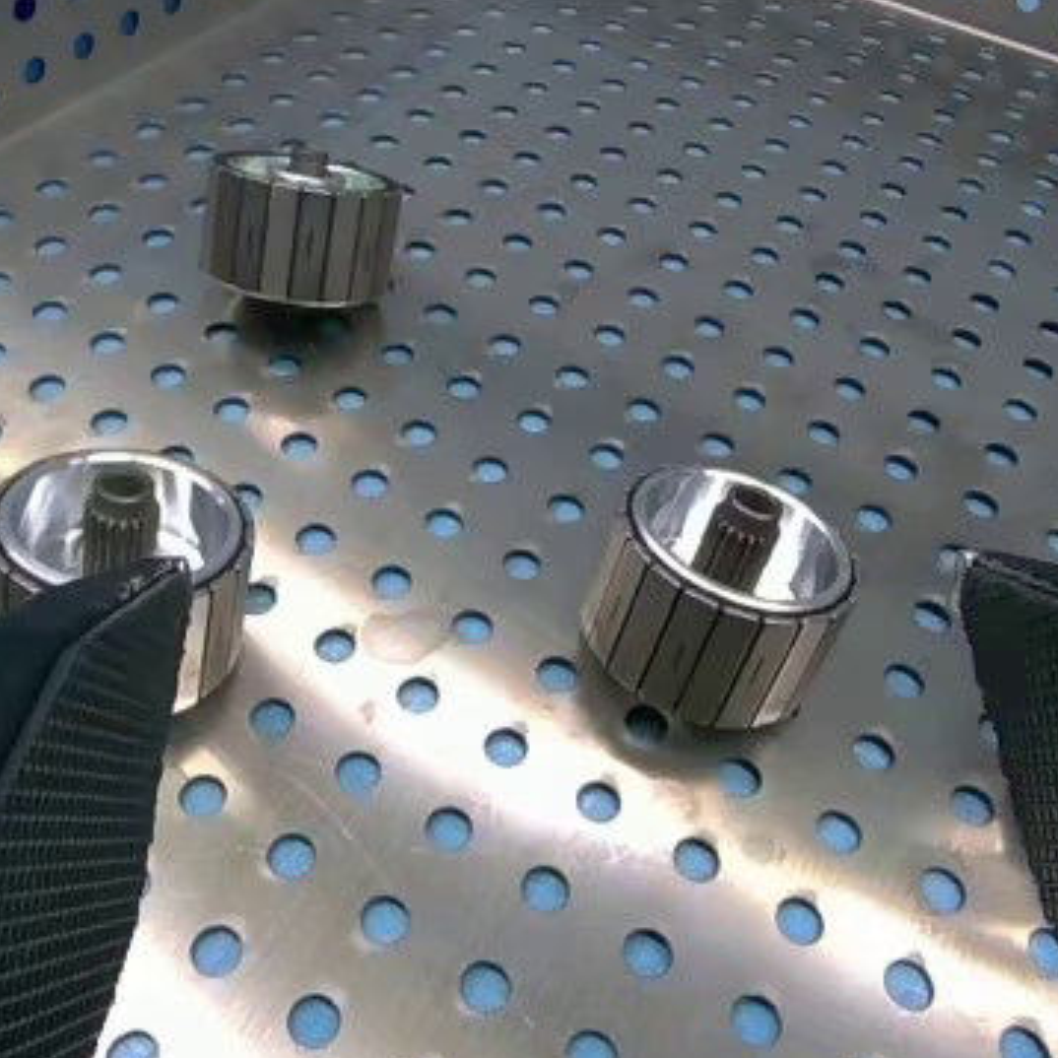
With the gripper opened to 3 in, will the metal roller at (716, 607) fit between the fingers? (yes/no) yes
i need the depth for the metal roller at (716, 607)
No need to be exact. 18 cm
